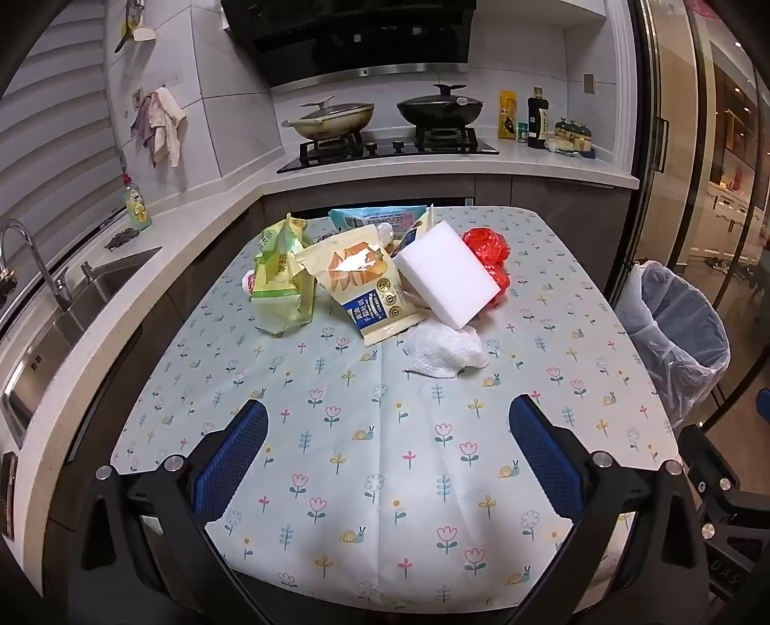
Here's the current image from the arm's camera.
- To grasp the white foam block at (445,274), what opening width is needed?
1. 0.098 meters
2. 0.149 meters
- 1
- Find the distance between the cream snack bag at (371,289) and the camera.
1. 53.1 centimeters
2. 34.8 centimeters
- 2
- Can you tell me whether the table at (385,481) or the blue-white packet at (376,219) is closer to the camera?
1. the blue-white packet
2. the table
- 2
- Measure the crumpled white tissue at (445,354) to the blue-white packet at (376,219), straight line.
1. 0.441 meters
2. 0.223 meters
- 2
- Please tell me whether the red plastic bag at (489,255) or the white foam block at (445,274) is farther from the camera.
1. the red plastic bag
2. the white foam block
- 1
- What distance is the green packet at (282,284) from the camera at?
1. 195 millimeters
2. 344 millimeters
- 2
